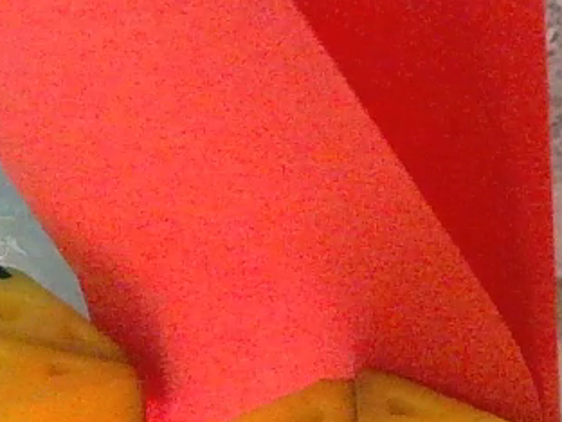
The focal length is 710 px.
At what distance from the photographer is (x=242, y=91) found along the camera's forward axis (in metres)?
0.093

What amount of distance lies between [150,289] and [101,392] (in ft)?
0.060

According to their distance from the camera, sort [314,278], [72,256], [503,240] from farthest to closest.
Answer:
[72,256] > [314,278] > [503,240]

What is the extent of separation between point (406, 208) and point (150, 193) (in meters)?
0.051

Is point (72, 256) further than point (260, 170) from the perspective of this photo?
Yes

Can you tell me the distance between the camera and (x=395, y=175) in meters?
0.080

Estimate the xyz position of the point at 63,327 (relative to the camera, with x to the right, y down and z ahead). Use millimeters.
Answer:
(-39, 21, 135)

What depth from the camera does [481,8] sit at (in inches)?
2.66

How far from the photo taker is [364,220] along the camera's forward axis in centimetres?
8.5

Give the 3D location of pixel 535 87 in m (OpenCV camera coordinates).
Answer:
(0.025, -0.012, 0.066)

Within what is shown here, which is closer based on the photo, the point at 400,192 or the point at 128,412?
the point at 400,192

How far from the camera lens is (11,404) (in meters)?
0.111

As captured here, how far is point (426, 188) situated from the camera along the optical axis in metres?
0.078

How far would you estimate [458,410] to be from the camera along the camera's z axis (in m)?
0.080

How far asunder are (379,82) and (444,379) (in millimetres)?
36

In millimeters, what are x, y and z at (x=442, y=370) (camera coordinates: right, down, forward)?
(19, 19, 84)

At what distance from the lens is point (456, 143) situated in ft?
0.243

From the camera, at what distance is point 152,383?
137 mm

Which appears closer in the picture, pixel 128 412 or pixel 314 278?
pixel 314 278

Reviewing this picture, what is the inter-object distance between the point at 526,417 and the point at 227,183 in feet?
0.163

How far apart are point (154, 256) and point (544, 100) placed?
2.93 inches

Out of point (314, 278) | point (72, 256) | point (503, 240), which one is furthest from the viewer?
point (72, 256)

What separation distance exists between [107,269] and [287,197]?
0.053 metres
